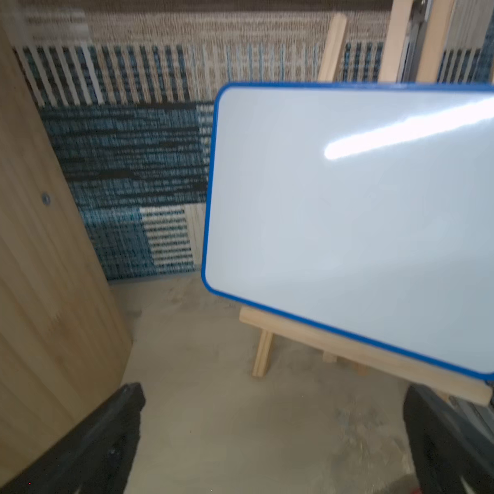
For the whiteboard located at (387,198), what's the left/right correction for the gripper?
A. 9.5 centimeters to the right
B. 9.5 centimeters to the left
A

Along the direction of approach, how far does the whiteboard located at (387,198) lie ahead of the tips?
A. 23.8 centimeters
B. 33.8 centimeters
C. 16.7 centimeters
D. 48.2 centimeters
C

